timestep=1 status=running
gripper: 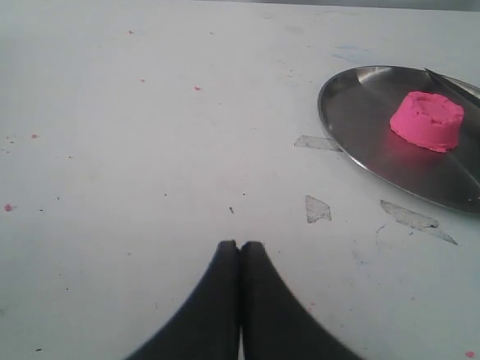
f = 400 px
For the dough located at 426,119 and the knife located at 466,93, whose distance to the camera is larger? the knife
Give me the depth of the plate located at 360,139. around 41.4 centimeters
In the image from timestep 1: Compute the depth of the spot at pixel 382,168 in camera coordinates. around 37.9 centimeters
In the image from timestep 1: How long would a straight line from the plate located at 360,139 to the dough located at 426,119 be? around 6.3 centimeters
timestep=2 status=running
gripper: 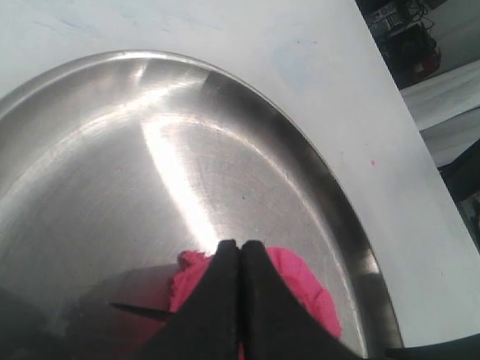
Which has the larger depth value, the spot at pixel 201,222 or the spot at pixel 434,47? the spot at pixel 434,47
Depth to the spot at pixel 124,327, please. around 12.8 centimeters
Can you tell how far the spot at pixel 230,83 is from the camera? around 20.1 centimeters
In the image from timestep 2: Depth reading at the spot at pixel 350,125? around 36.7 centimeters
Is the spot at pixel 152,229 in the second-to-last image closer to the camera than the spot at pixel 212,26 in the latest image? no
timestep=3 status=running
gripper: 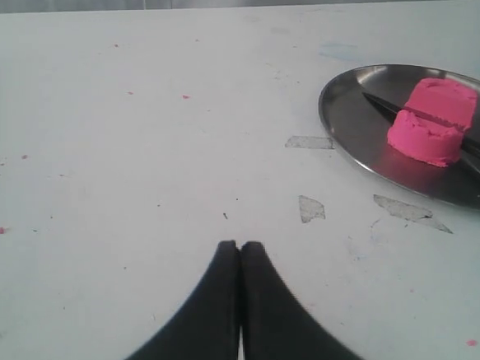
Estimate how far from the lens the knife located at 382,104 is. around 46.4 centimeters
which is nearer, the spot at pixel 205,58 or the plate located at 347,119 the plate located at 347,119
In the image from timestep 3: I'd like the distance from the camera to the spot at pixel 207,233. around 30.0 centimeters
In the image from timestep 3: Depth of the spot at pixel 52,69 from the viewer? around 48.0 centimeters
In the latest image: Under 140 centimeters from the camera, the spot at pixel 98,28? yes
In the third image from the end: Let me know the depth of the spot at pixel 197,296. around 8.6 centimeters
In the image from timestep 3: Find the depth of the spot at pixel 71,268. around 26.8 centimeters
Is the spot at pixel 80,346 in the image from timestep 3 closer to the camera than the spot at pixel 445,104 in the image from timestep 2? yes
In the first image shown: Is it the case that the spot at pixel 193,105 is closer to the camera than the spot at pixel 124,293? no
